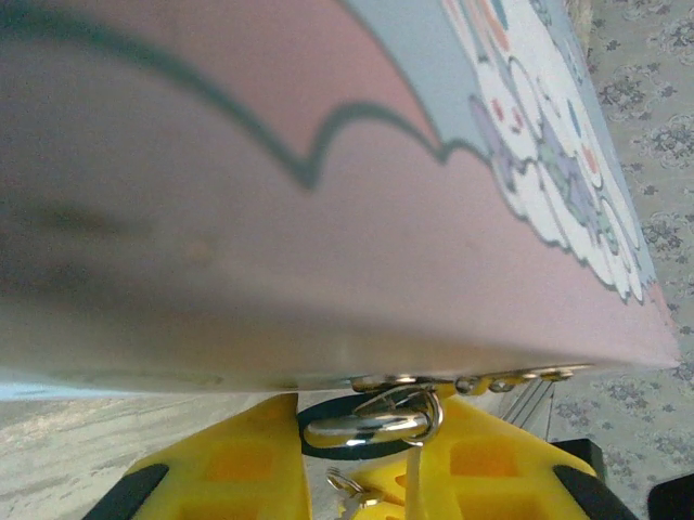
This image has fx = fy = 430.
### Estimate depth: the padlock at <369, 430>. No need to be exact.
Maybe 7 centimeters.

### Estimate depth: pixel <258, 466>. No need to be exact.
Maybe 6 centimeters.

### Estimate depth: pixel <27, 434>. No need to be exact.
Maybe 12 centimeters.

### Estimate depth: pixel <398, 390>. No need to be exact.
Maybe 7 centimeters.

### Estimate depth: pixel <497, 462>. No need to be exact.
Maybe 6 centimeters.

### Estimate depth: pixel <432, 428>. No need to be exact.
Maybe 7 centimeters.

